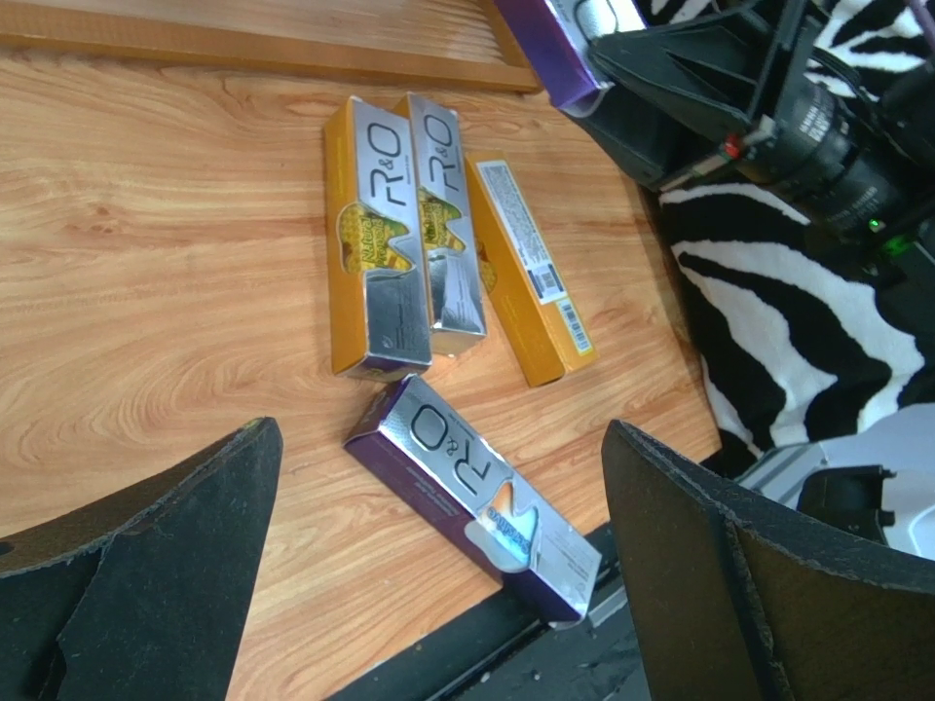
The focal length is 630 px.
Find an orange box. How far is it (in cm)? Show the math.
Pixel: (554, 349)
Endpoints: (466, 165), (565, 373)
Size in pixels = sqrt((565 - 466)^2 + (373 - 165)^2) = 230 px
True size: about 17.3 cm
Depth = focal length * true size / size in pixels = 630 * 17.3 / 230 = 47.4 cm
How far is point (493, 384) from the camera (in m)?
0.473
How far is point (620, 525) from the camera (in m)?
0.134
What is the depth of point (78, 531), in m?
0.081
